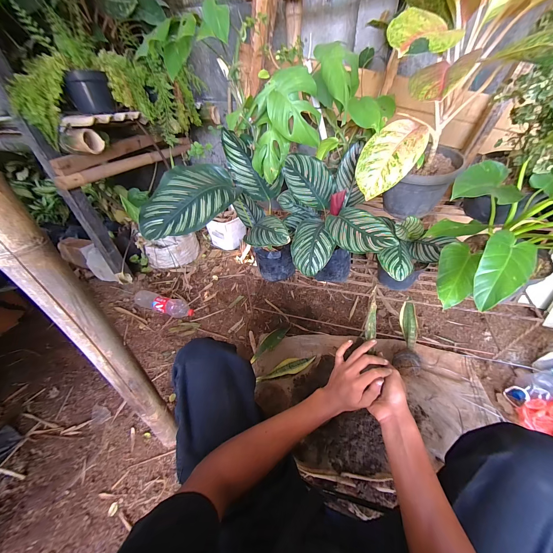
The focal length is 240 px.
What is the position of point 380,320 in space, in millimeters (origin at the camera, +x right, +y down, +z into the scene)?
(495, 210, 1129)

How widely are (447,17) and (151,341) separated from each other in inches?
57.90

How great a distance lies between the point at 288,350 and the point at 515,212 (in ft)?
2.87

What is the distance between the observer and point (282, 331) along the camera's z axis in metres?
1.09

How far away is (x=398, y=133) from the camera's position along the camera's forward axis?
0.60m

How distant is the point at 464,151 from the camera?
1061mm

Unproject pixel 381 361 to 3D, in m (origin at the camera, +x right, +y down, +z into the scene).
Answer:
(0.202, 0.165, 0.456)

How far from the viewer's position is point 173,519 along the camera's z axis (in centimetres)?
28.9

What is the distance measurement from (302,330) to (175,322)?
63.1 cm

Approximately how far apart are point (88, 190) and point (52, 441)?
1.28m

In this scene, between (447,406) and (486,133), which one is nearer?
(447,406)

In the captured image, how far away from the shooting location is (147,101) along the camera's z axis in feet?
3.40

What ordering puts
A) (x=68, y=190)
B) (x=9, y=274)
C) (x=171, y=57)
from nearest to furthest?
(x=9, y=274), (x=171, y=57), (x=68, y=190)

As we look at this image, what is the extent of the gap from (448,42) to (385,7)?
3.096ft

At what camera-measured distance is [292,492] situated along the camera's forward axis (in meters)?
0.44

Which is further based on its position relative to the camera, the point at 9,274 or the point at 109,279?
the point at 109,279

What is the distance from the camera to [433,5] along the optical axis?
1.857ft

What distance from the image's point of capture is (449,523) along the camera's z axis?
31.8 centimetres

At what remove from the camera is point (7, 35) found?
80.6 centimetres

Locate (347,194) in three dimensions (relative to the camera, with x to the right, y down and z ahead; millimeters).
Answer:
(230, -265, 764)

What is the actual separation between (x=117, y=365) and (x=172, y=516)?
291 mm

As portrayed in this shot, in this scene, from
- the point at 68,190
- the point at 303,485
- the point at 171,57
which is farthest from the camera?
the point at 68,190
